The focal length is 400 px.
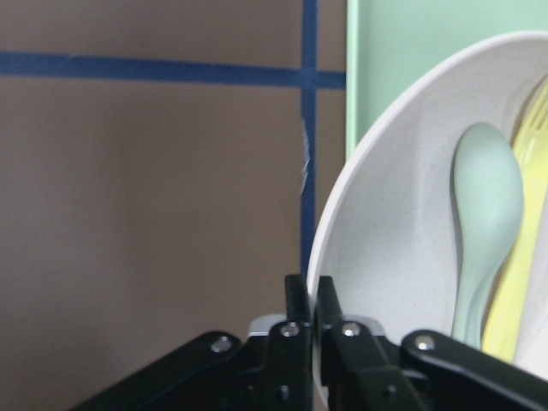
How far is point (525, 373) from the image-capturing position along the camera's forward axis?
0.302 feet

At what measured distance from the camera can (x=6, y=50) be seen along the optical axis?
0.170 m

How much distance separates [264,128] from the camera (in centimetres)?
22.0

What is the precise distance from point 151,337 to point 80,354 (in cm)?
3.4

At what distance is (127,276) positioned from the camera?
202 mm

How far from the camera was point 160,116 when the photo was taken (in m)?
0.198

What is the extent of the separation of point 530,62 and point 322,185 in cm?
11.8

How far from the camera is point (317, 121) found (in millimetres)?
232

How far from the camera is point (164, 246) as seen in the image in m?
0.207

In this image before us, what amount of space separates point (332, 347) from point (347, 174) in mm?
57

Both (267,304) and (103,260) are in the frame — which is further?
(267,304)

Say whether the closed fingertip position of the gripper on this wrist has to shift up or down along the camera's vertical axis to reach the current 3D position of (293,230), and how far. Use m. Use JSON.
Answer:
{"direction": "up", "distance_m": 0.023}

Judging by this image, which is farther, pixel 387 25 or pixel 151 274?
pixel 387 25

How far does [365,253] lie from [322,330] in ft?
0.175

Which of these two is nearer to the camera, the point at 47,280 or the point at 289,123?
the point at 47,280

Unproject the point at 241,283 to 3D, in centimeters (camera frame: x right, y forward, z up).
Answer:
(-2.2, 22.7, -4.5)

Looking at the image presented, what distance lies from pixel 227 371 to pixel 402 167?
0.104 metres

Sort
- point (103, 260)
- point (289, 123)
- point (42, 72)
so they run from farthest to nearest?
point (289, 123), point (103, 260), point (42, 72)

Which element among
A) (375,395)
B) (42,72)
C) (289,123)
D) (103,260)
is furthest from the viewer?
(289,123)

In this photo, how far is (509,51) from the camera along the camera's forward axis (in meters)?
0.157

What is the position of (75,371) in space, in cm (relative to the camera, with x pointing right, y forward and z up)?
(-10.2, 19.8, -8.3)

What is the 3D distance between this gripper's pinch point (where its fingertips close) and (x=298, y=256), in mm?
80

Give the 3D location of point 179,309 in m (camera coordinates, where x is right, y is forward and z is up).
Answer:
(-0.054, 0.214, -0.057)

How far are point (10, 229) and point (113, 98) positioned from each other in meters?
0.075

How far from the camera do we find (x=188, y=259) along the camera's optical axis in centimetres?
21.3

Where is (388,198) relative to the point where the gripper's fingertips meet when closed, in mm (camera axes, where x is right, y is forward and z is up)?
(32, 5, 41)

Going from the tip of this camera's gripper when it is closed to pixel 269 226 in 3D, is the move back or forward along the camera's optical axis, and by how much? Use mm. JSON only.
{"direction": "forward", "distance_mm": 70}
